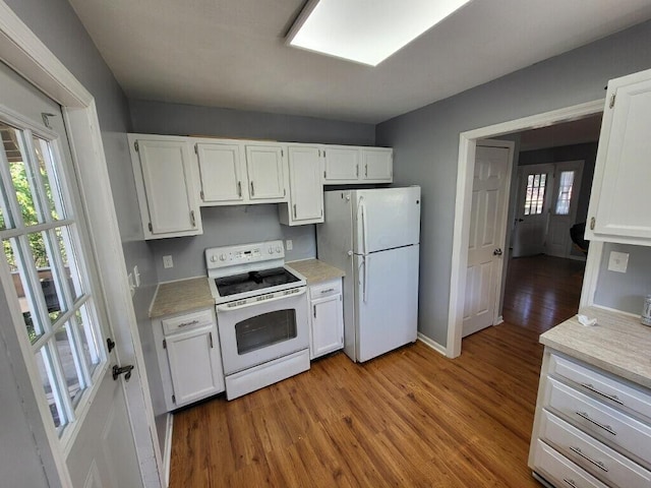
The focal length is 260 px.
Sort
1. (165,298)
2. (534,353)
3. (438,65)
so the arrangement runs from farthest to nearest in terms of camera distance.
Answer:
(534,353) > (165,298) > (438,65)

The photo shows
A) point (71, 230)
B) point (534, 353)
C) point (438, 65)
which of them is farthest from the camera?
point (534, 353)

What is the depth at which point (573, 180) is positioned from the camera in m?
5.57

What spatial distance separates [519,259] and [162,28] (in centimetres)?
703

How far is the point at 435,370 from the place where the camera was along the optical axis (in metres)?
2.43

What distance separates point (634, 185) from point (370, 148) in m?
1.99

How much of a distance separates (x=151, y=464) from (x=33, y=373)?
1.20 metres

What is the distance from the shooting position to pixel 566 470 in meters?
1.33

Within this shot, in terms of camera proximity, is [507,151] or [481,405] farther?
[507,151]

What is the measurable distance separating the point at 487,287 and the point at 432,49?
251 centimetres

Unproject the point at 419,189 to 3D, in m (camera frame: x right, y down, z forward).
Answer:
(0.89, -0.52, 2.51)

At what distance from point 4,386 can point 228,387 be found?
1.80 metres

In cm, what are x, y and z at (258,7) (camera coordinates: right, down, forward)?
(-28, -99, 111)

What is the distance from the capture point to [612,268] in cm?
152

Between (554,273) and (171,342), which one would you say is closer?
(171,342)

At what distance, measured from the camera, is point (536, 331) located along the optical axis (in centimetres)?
296

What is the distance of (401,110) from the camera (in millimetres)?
2619

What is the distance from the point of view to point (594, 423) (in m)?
1.21

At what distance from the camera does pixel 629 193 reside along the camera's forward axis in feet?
4.09

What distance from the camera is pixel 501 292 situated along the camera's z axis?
318 cm

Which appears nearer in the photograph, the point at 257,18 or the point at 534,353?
the point at 257,18

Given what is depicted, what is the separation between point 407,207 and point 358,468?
198 cm

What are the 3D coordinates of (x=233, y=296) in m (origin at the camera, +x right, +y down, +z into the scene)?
(-0.71, 0.40, 2.03)
